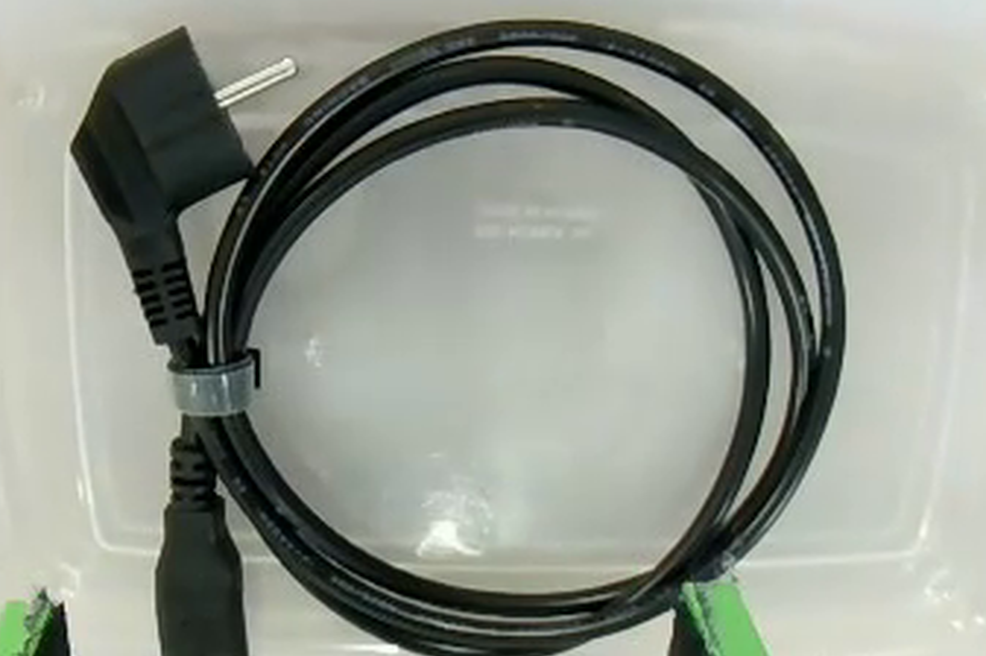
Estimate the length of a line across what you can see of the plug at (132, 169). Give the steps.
Physical size ≈ 3.3 cm
Edge pixels: (70, 147), (208, 196)
Size in the image = √((208 - 70)² + (196 - 147)²) = 146 px
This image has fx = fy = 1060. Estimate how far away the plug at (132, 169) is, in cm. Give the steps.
Distance from the camera = focal length · physical size / size in the image = 1060 · 3.3 / 146 = 24.0 cm
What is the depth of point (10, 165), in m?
0.249
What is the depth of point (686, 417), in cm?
26.7
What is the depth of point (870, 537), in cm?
28.0
